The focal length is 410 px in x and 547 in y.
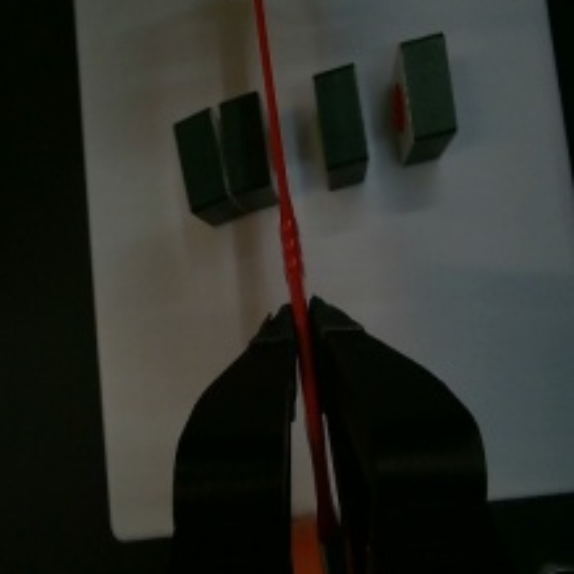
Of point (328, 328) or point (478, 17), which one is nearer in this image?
point (328, 328)

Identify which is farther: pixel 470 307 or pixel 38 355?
pixel 38 355

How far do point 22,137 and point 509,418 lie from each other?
30.5cm

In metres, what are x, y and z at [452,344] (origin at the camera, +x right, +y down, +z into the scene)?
(0.086, 0.022, 0.213)

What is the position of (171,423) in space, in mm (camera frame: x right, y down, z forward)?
(-65, 57, 231)

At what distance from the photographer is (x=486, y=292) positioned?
0.211m

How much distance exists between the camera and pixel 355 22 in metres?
0.225

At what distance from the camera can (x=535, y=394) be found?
0.677 ft

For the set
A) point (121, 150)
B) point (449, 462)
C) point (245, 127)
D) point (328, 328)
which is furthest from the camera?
point (121, 150)

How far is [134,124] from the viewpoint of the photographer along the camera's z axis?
240mm

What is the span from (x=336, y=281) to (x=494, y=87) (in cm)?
11.4

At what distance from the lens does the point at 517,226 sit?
21.0 cm

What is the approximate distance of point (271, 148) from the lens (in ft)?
0.670

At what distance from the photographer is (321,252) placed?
0.732 ft

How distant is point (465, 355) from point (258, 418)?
0.166 m

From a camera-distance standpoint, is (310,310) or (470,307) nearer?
(310,310)

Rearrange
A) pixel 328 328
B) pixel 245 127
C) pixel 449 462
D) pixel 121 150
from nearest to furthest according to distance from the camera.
pixel 449 462, pixel 328 328, pixel 245 127, pixel 121 150

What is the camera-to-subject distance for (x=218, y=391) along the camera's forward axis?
3.37 inches

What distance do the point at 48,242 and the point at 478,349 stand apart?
9.80 inches

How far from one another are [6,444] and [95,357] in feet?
0.226

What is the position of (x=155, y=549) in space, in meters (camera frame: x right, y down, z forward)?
(-0.073, 0.110, 0.230)

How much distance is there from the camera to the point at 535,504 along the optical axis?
8.06 inches

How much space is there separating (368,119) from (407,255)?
6.0cm
